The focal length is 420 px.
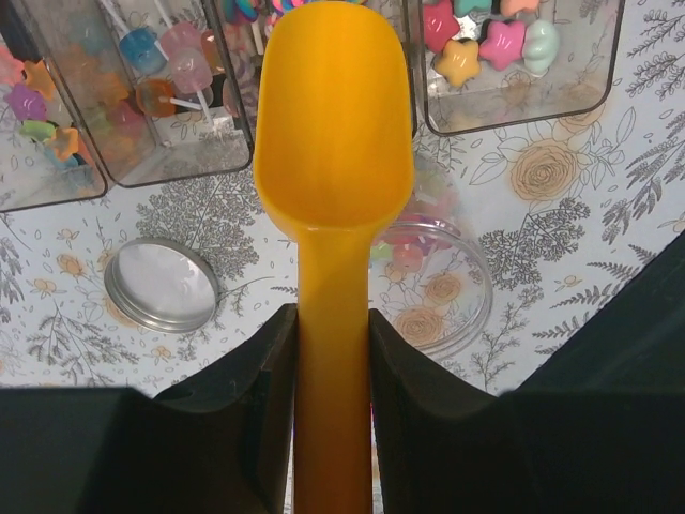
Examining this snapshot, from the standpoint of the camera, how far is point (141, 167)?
237 mm

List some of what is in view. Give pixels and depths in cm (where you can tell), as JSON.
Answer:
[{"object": "small clear jar", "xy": [461, 284]}, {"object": "orange scoop", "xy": [334, 119], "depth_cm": 15.7}]

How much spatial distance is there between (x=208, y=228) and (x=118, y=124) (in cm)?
9.3

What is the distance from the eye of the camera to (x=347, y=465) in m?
0.116

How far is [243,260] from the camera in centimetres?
31.2

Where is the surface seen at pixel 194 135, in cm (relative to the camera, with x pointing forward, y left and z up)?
(26.0, 8.7, 7.8)

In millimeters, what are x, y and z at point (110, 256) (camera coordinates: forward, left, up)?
(318, 170, 3)

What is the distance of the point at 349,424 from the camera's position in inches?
4.62

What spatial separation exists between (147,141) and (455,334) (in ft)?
0.860

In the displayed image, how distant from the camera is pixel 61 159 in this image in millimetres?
257

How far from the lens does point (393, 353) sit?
96 mm

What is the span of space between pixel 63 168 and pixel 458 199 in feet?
0.863

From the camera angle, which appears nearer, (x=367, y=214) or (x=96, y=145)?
(x=367, y=214)

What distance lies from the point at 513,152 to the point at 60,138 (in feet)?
0.911

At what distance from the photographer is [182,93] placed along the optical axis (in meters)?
0.238

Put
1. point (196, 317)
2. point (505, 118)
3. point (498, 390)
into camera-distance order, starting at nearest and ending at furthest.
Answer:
point (505, 118)
point (196, 317)
point (498, 390)

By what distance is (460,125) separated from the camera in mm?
200

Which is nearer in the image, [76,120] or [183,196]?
[76,120]
